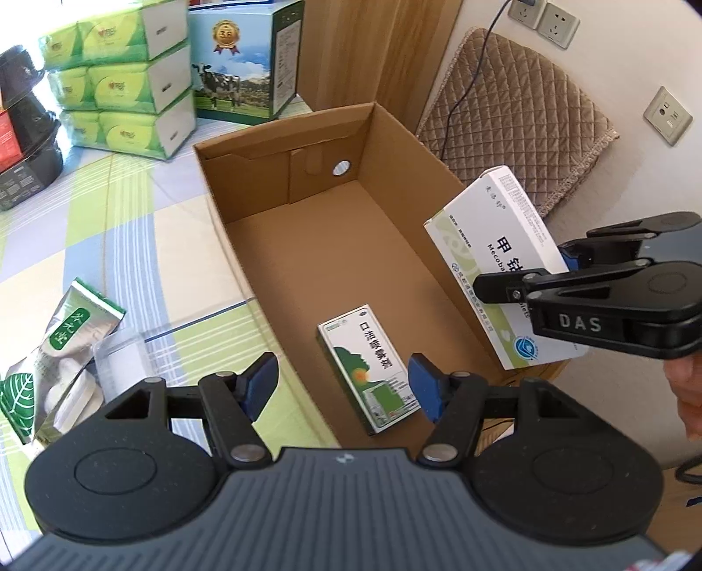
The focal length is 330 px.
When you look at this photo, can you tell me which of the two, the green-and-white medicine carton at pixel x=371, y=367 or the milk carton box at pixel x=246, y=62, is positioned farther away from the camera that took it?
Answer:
The milk carton box.
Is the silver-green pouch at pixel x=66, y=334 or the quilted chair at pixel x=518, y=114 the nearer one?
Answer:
The silver-green pouch is the nearer one.
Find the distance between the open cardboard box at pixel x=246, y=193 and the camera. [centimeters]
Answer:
About 35.4 cm from the camera.
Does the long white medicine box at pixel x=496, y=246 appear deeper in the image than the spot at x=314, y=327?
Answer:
Nope
